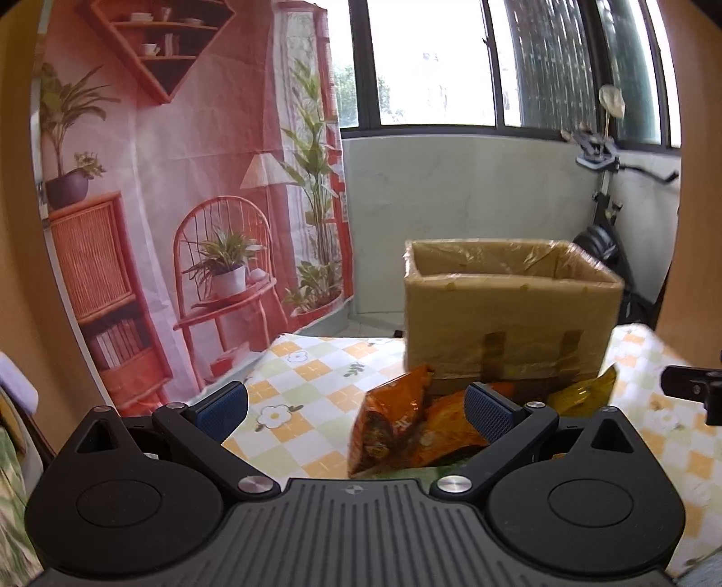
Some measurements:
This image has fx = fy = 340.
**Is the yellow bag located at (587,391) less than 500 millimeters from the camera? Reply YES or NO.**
YES.

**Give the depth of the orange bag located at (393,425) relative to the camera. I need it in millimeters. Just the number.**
349

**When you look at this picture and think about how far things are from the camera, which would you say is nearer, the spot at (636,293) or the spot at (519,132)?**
spot at (636,293)

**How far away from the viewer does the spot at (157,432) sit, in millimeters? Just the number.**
79

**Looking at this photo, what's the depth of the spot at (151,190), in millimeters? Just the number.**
777

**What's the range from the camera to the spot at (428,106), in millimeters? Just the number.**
1640

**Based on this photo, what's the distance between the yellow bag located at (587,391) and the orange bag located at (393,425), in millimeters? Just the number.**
242

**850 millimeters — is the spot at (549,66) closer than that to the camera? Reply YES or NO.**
NO.

